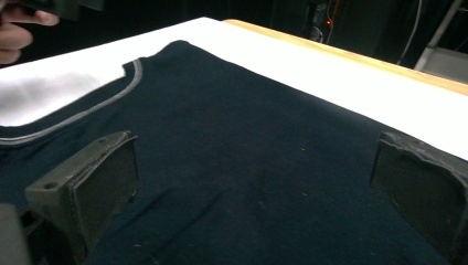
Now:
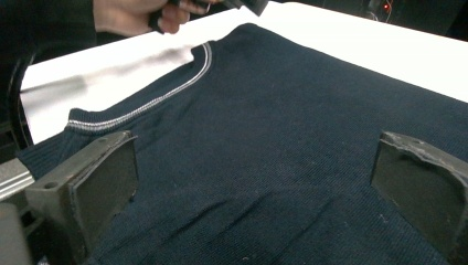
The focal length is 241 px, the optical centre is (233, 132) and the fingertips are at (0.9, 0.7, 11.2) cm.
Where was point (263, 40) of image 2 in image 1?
[192, 56]
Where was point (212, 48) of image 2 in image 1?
[142, 64]
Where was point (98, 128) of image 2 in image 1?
[15, 143]
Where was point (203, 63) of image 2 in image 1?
[132, 78]
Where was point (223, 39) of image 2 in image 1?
[154, 55]
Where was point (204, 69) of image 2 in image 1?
[133, 83]
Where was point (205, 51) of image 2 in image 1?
[136, 67]
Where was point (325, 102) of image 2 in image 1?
[237, 110]
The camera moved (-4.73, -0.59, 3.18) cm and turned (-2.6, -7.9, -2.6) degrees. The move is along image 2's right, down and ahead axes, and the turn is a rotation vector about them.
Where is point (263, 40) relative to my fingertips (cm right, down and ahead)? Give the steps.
In image 1: (192, 56)
Lens distortion: small
With the camera's turn undone = (192, 56) rotated by (2.6, 7.9, 2.6) degrees = (229, 44)
Shift in x = 229 - 263 = -34 px
Pixels from centre = 229 - 233 = -4 px
Depth = (focal length × move right - pixels from centre × move ahead) / shift = (241 × (-4.73) - (-4) × 3.18) / (-34) = (-1139.93 - (-12.72)) / (-34) = -1127.21 / (-34) = 33.2 cm
Right of the camera = (x - centre x) × depth / focal length = (263 - 233) × 33.2 / 241 = 4.1 cm
Down from the camera = (y - centre y) × depth / focal length = (40 - 132) × 33.2 / 241 = -12.7 cm
Offset = (right, down, depth) - fingertips = (4.1, -12.7, 33.2) - (0.9, 0.7, 11.2) = (3.2, -13.4, 22.0) cm
Between the fingers? no
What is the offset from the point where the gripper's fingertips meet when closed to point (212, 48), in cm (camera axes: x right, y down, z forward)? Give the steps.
In image 1: (142, 64)
Lens distortion: small
With the camera's turn undone = (142, 64) rotated by (2.6, 7.9, 2.6) degrees = (181, 52)
Shift in x = 181 - 212 = -31 px
Pixels from centre = 181 - 233 = -52 px
Depth = (focal length × move right - pixels from centre × move ahead) / shift = (241 × (-4.73) - (-52) × 3.18) / (-31) = (-1139.93 - (-165.36)) / (-31) = -974.57 / (-31) = 31.4 cm
Right of the camera = (x - centre x) × depth / focal length = (212 - 233) × 31.4 / 241 = -2.7 cm
Down from the camera = (y - centre y) × depth / focal length = (48 - 132) × 31.4 / 241 = -10.9 cm
Offset = (right, down, depth) - fingertips = (-2.7, -10.9, 31.4) - (0.9, 0.7, 11.2) = (-3.6, -11.6, 20.2) cm
Between the fingers? no
